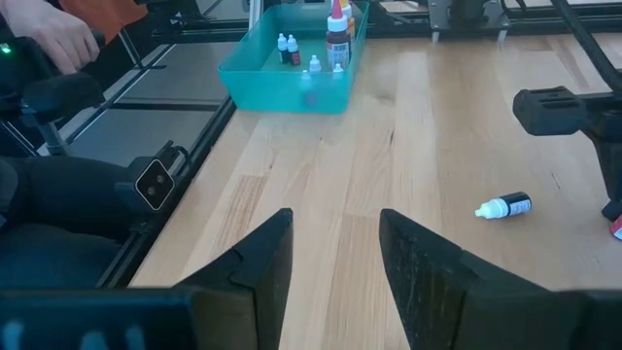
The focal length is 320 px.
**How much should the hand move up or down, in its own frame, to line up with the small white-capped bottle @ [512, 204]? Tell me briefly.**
Move 7.2 centimeters down.

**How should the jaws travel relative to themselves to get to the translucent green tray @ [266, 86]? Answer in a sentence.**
The fingertips need to go 6.9 centimeters to the left, 1.6 centimeters up and 34.6 centimeters forward.

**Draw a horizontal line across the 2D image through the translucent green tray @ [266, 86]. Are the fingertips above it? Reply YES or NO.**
NO.

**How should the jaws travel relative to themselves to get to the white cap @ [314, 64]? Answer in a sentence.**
The fingertips need to go 0.4 centimeters to the left, 4.2 centimeters up and 39.4 centimeters forward.

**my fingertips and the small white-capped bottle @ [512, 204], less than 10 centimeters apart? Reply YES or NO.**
NO.

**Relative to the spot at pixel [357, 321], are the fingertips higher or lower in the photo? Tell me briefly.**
The fingertips are higher in the photo.

